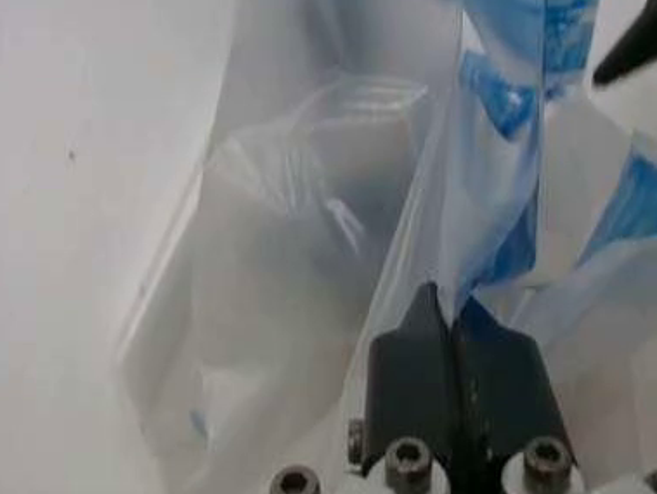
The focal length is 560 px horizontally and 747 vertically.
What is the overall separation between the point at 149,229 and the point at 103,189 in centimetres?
2.4

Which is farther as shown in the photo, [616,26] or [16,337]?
[616,26]

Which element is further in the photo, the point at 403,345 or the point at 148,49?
the point at 148,49

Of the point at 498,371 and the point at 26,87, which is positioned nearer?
the point at 498,371

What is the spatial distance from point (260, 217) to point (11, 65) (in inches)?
4.50

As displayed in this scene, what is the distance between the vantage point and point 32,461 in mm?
271

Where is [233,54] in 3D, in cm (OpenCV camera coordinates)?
(-4.5, -7.0, 29.1)

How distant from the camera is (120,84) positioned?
279 millimetres

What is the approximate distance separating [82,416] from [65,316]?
37 mm

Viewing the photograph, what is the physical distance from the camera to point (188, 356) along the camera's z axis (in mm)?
286

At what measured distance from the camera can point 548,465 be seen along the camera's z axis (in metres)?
0.080

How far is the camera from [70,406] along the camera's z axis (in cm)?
27.6

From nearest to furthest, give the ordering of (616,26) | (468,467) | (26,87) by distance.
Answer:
(468,467)
(26,87)
(616,26)

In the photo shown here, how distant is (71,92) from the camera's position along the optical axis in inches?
10.71

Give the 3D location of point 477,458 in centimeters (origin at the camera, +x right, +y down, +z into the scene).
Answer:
(2.5, 2.6, 9.0)

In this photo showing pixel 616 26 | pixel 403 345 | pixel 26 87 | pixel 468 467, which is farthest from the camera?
pixel 616 26

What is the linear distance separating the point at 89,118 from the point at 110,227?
38 millimetres

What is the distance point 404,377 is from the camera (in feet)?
0.345

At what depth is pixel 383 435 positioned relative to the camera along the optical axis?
0.303 ft

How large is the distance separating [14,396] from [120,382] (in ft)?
0.143

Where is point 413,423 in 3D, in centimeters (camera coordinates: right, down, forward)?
(1.5, 2.3, 9.4)

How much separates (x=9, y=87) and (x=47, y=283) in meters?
0.065

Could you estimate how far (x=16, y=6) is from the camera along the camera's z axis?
0.867 ft
